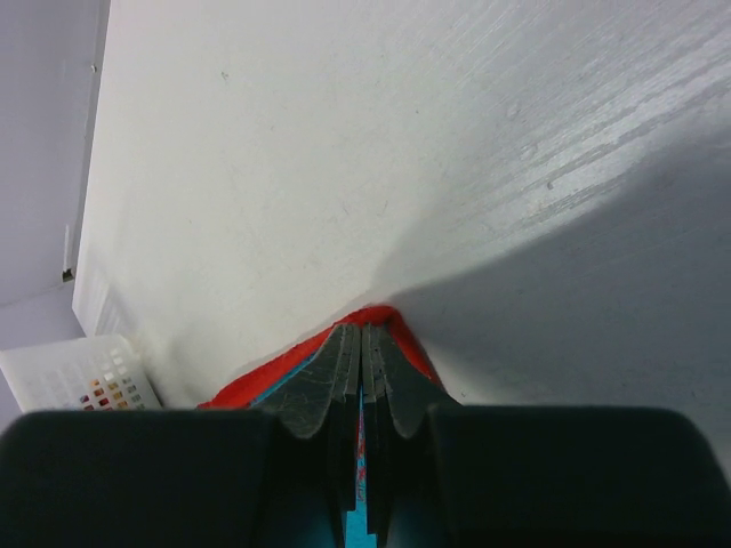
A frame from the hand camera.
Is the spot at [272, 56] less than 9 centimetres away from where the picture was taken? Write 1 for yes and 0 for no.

0

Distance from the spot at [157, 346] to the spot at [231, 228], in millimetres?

Just about 228 millimetres.

